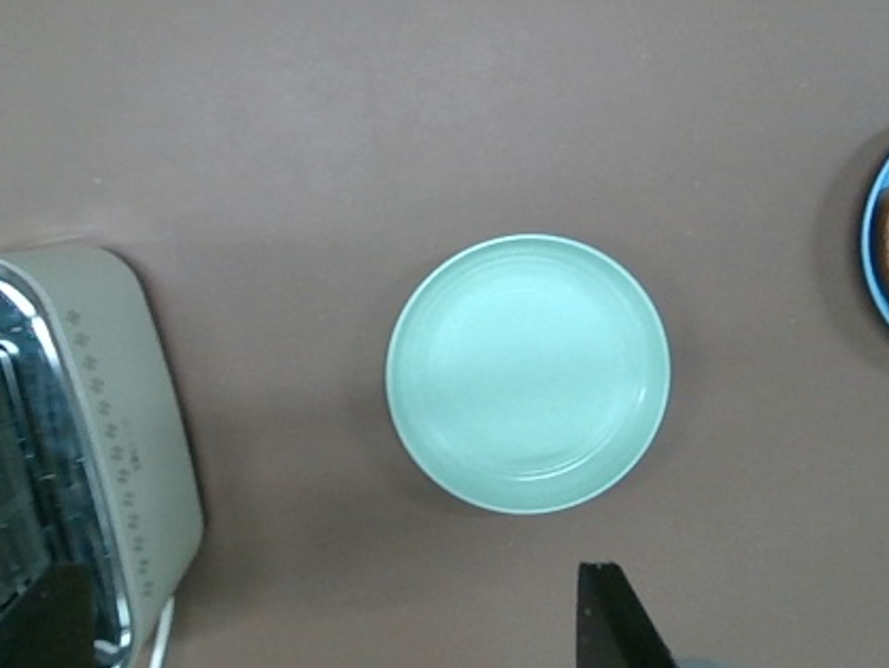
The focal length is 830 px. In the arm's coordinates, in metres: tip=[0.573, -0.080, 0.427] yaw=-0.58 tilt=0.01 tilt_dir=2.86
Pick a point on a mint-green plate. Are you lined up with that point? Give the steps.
Mint-green plate: pixel (526, 356)
Going straight down, the gripper lands at: (384, 299)
Error right in the image ≈ 0.101 m
Error up in the image ≈ -0.043 m
Image right, in the arm's axes = (cos(yaw), sin(yaw)) = (cos(-0.58), sin(-0.58)) = (0.836, -0.548)
Image up, in the arm's axes = (-sin(yaw), cos(yaw)) = (0.548, 0.836)
Move = error right · image right + error up · image up = 0.101 · (0.836, -0.548) + (-0.043) · (0.548, 0.836) = (0.061, -0.091) m
Goal = tip + move = (0.573, -0.080) + (0.061, -0.091) = (0.634, -0.171) m
Distance to move = √(0.061² + (-0.091)²) = 0.110 m
Lined up (within 0.02 m)? 0.110 ≥ 0.02, so no
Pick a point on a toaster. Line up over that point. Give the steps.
Toaster: pixel (22, 360)
Going straight down, the gripper lands at: (384, 299)
Error right in the image ≈ -0.180 m
Error up in the image ≈ -0.004 m
Image right, in the arm's axes = (cos(yaw), sin(yaw)) = (cos(-0.58), sin(-0.58)) = (0.836, -0.548)
Image up, in the arm's axes = (-sin(yaw), cos(yaw)) = (0.548, 0.836)
Move = error right · image right + error up · image up = -0.180 · (0.836, -0.548) + (-0.004) · (0.548, 0.836) = (-0.153, 0.095) m
Goal = tip + move = (0.573, -0.080) + (-0.153, 0.095) = (0.420, 0.015) m
Distance to move = √((-0.153)² + 0.095²) = 0.180 m
Already lined up (within 0.02 m)? 0.180 ≥ 0.02, so no
